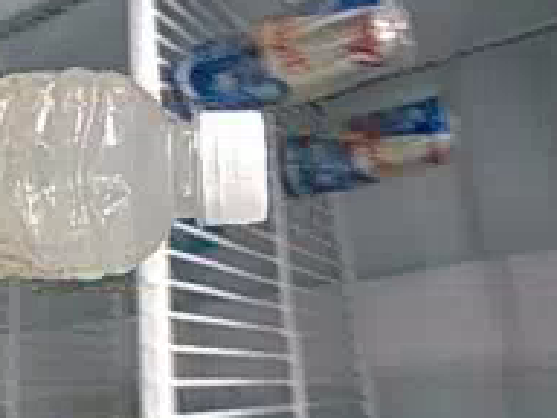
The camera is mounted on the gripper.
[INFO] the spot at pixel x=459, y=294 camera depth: 58.9 cm
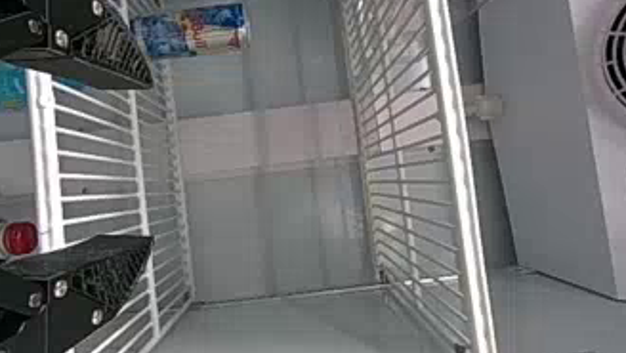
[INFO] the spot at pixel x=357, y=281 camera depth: 62.8 cm
